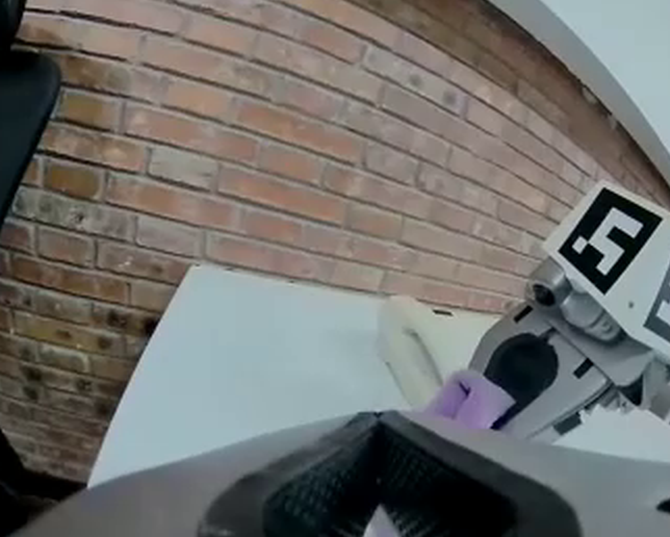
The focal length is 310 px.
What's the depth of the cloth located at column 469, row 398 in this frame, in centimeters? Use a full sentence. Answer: The range from the camera to the cloth located at column 469, row 398 is 16.6 centimeters.
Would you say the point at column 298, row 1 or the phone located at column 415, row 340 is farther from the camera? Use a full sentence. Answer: Of the point at column 298, row 1 and the phone located at column 415, row 340, the one farther from the camera is the point at column 298, row 1.
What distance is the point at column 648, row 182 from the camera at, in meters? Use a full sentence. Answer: Seen from the camera, the point at column 648, row 182 lies at a depth of 0.859 meters.
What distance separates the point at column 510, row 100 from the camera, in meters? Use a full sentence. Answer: From the viewpoint of this photo, the point at column 510, row 100 is 0.609 meters away.
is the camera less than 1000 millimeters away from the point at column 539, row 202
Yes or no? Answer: Yes
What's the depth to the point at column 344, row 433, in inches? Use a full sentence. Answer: Looking through the camera, the point at column 344, row 433 is about 3.8 inches away.
